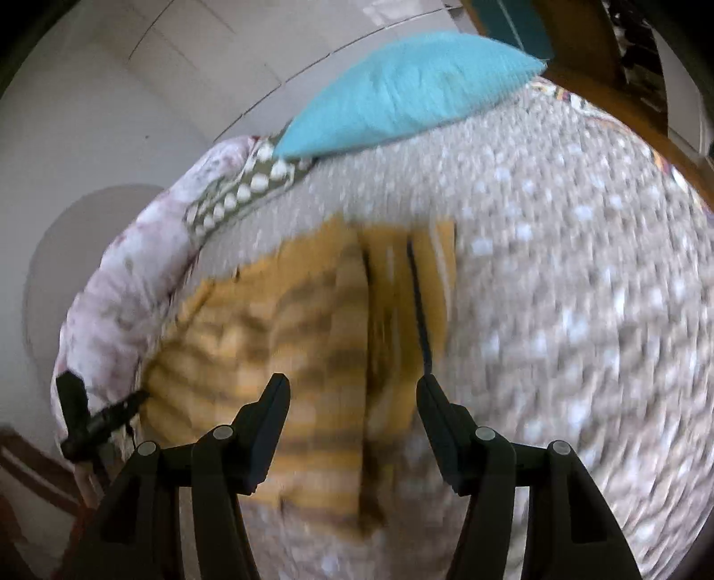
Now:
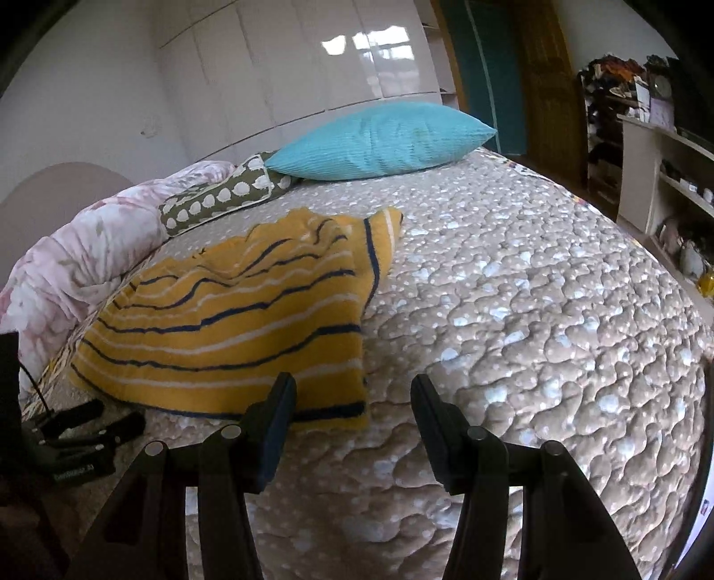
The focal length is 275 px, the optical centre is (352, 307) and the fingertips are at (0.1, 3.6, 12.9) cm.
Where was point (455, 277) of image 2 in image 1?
[533, 351]
